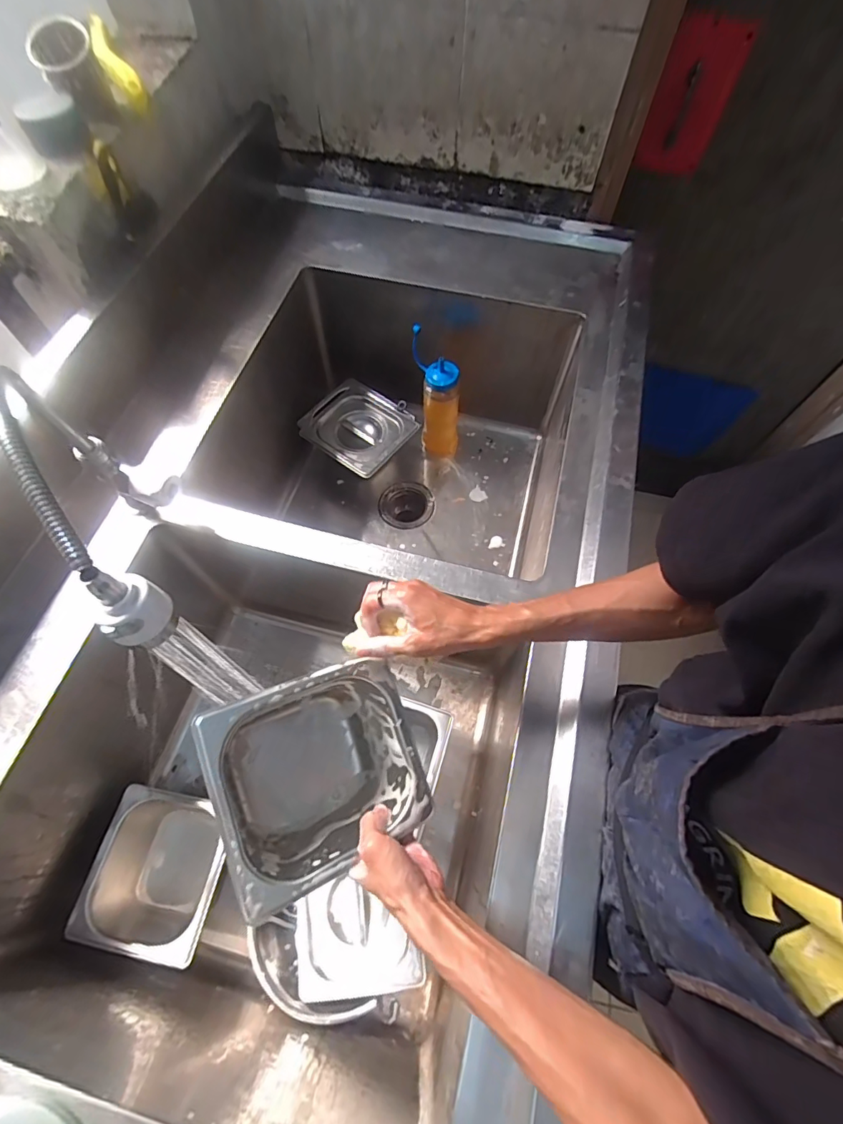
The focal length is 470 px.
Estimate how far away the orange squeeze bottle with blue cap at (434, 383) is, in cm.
92.5
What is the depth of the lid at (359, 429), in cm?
92.1
